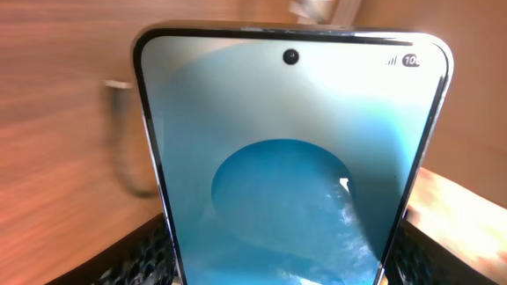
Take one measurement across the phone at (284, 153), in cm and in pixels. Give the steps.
Actual span ≈ 7.3 cm
Endpoints: (151, 153), (423, 153)
Apparent span = 423 - 151 = 272 px
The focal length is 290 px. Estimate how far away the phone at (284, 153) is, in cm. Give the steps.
Distance = focal length · actual span / apparent span = 290 · 7.3 / 272 = 7.8 cm
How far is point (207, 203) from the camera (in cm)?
8.4
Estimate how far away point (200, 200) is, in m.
0.084
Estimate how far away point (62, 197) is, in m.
0.235
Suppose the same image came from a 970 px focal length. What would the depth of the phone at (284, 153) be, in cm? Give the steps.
Distance = focal length · actual span / apparent span = 970 · 7.3 / 272 = 26.0 cm
